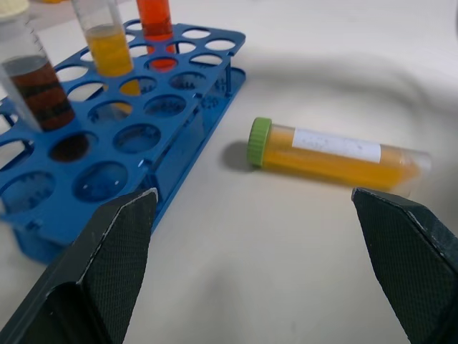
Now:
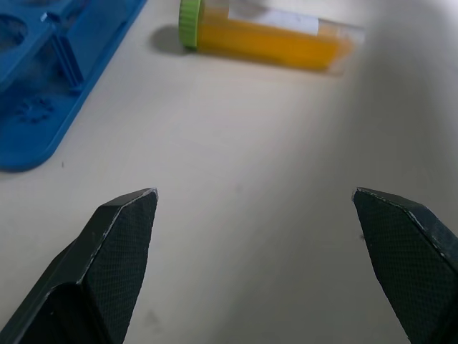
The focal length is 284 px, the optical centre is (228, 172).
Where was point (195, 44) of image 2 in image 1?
[260, 163]
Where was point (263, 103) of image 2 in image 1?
[323, 230]
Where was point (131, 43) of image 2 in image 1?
[205, 160]
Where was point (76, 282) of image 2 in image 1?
on the gripper
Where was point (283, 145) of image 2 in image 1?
[342, 282]
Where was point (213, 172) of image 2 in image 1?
[270, 307]
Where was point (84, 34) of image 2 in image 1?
[169, 165]
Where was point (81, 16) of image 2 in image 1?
[168, 153]
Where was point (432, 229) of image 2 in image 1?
on the gripper
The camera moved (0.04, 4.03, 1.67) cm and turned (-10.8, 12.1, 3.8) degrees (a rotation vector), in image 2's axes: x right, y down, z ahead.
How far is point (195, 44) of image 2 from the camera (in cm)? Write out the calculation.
Same point in image 1: (260, 163)
Lens distortion: small
Without the rotation = (260, 163) rotated by (10.8, -12.1, -3.8) degrees = (197, 108)
Disparity in y = 108 − 44 = 64 px
Pixels from centre = 108 − 172 = -64 px
Depth = (focal length × move down − pixels from centre × move ahead) / disparity = (284 × 4.03 − (-64) × 1.67) / 64 = (1144.52 − (-106.88)) / 64 = 1251.4 / 64 = 19.6 cm
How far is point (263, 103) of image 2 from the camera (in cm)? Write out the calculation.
Same point in image 1: (323, 230)
Lens distortion: small
Without the rotation = (323, 230) rotated by (10.8, -12.1, -3.8) degrees = (260, 170)
Disparity in y = 170 − 103 = 67 px
Pixels from centre = 170 − 172 = -2 px
Depth = (focal length × move down − pixels from centre × move ahead) / disparity = (284 × 4.03 − (-2) × 1.67) / 67 = (1144.52 − (-3.34)) / 67 = 1147.86 / 67 = 17.1 cm
